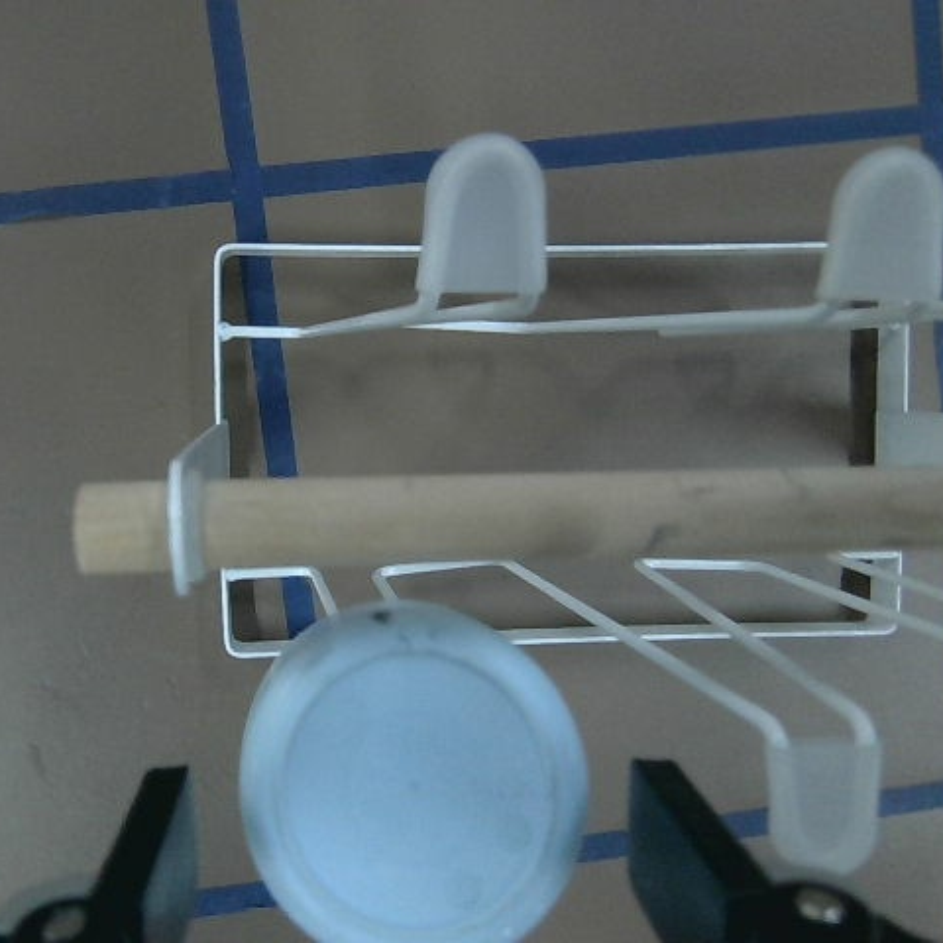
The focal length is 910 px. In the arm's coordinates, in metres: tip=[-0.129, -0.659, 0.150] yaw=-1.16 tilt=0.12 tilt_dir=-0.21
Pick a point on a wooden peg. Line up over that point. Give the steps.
Wooden peg: at (533, 515)
Spot straight below the gripper: (407, 800)
Error right in the image ≈ 0.016 m
Error up in the image ≈ 0.051 m
Image right, in the arm's axes = (cos(yaw), sin(yaw)) = (cos(-1.16), sin(-1.16)) = (0.399, -0.917)
Image up, in the arm's axes = (-sin(yaw), cos(yaw)) = (0.917, 0.399)
Move = error right · image right + error up · image up = 0.016 · (0.399, -0.917) + 0.051 · (0.917, 0.399) = (0.053, 0.006) m
Target = tip + move = (-0.129, -0.659) + (0.053, 0.006) = (-0.076, -0.653) m
Distance to move = √(0.053² + 0.006²) = 0.053 m
Lined up already (within 0.02 m)? 0.053 ≥ 0.02, so no
